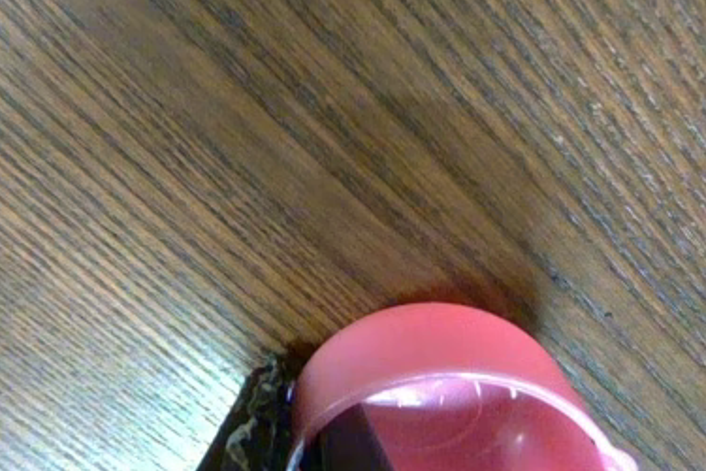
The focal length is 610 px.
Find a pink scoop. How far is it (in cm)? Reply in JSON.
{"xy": [501, 454], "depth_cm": 10.2}
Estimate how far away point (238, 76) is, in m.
0.083
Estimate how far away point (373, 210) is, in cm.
9.0
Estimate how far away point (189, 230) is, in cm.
9.0
